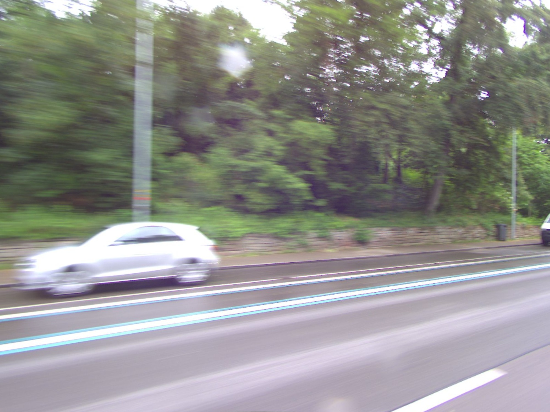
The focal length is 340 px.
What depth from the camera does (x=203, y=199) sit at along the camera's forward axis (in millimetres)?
15301

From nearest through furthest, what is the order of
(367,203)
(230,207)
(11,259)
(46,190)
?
(11,259), (46,190), (230,207), (367,203)

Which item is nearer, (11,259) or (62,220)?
(11,259)

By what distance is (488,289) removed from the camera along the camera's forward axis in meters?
7.11

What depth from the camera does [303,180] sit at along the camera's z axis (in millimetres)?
15753

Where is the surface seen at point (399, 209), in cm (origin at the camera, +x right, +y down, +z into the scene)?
(768, 20, 2121)

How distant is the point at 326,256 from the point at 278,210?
5052mm

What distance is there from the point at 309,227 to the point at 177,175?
6997 mm

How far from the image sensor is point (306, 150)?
1581 cm

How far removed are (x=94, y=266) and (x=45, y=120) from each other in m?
4.71

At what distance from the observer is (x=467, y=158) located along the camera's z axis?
815 inches

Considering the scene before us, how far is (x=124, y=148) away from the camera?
10942 mm

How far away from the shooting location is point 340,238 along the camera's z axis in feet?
50.7

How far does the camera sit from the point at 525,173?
28.4 meters

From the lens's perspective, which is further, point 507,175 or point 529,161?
point 529,161

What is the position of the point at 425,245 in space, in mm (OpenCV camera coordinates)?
(7274, 1846, 16626)

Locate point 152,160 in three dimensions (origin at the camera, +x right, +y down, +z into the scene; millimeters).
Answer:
(-4558, -1613, 12453)

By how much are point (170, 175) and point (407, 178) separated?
20.6 meters

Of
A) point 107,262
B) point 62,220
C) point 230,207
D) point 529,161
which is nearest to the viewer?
point 107,262

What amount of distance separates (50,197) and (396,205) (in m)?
18.6

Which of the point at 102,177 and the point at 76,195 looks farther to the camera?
the point at 76,195

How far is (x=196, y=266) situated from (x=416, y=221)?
1451 cm

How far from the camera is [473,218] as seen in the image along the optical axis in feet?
72.7
